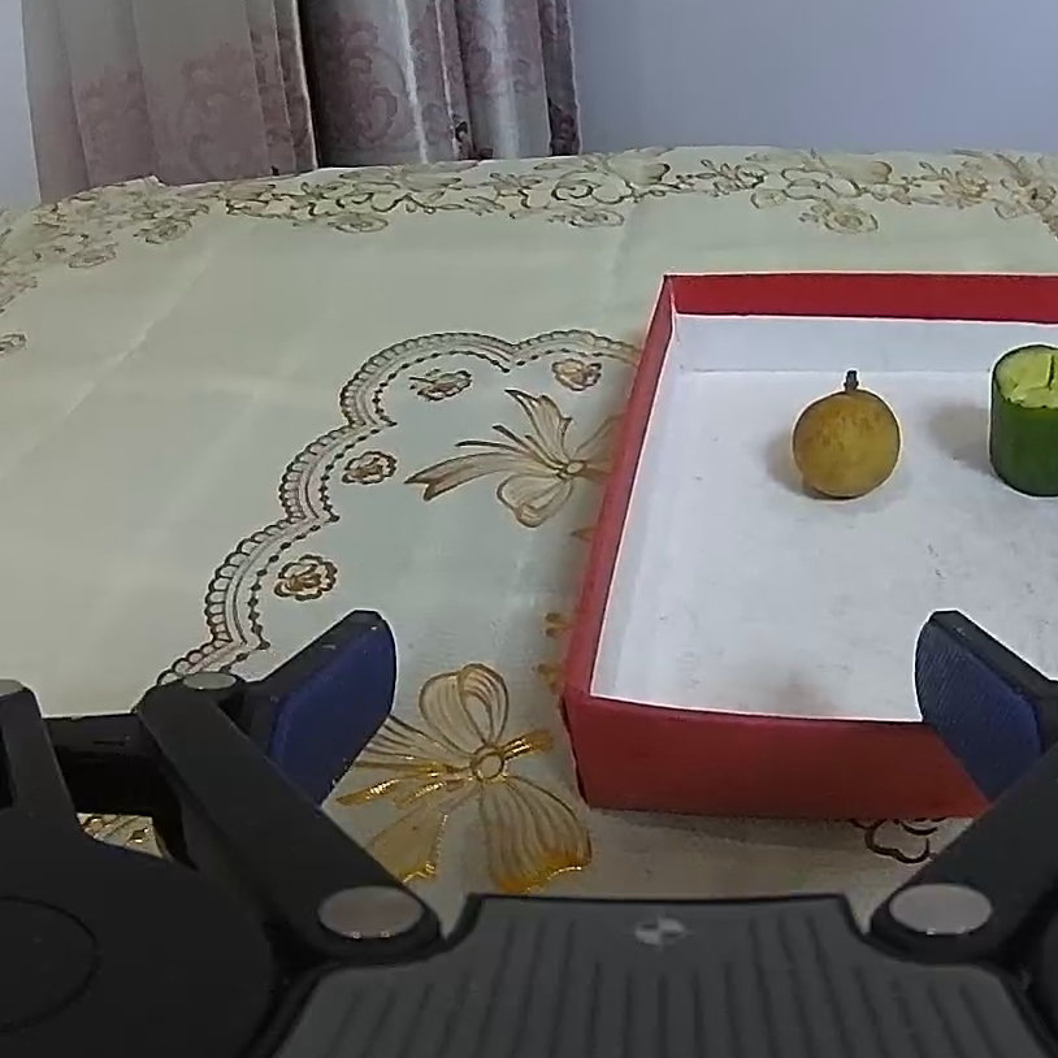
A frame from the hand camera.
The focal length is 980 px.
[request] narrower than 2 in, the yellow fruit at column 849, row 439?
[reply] Yes.
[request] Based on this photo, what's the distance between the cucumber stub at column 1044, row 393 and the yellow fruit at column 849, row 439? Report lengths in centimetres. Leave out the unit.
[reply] 5.5
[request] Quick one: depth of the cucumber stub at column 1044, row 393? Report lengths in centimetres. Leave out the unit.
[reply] 24.9
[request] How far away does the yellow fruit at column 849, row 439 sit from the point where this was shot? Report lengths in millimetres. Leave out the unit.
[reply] 257
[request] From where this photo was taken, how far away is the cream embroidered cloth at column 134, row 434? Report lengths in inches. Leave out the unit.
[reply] 12.5
